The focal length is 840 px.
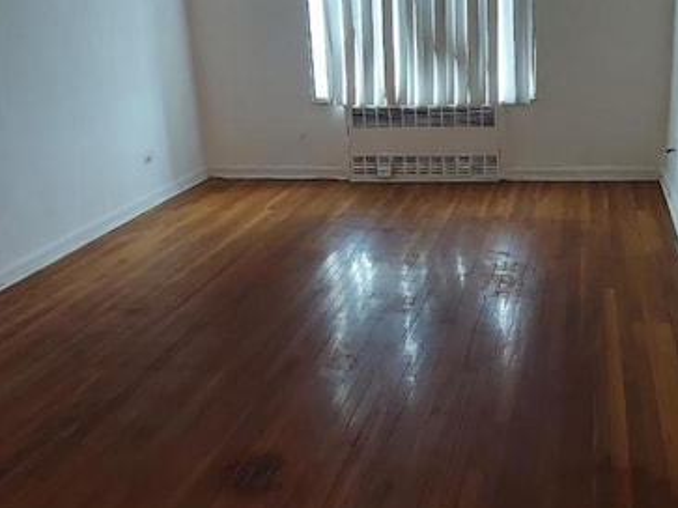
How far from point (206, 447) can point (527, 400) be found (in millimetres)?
1126

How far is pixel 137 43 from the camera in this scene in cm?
576

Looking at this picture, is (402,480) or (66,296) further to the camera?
(66,296)

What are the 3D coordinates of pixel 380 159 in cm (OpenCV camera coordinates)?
(31, -71, 634)

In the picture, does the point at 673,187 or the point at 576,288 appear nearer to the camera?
the point at 576,288

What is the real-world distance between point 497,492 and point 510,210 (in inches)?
125

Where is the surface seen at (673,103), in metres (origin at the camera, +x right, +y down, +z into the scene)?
(2.22, -1.00, 5.41)

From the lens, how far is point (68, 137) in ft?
16.6

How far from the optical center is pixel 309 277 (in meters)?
4.44

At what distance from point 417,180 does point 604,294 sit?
2.60 m

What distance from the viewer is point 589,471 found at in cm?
254

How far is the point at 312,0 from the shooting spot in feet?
20.1

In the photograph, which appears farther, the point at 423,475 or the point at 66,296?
the point at 66,296

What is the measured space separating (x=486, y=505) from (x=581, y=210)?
3.24 metres

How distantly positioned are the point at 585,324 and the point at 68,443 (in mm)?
2106

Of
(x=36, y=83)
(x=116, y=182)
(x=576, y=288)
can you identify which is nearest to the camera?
(x=576, y=288)

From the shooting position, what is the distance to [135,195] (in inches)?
230

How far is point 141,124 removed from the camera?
5.87m

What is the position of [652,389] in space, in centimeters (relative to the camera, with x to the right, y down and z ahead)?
(114, 49, 300)

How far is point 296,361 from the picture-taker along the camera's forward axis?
346 cm

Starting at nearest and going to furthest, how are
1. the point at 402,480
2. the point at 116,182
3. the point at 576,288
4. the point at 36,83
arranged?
the point at 402,480 < the point at 576,288 < the point at 36,83 < the point at 116,182

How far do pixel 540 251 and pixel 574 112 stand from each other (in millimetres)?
1691

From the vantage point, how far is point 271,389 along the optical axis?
323 centimetres
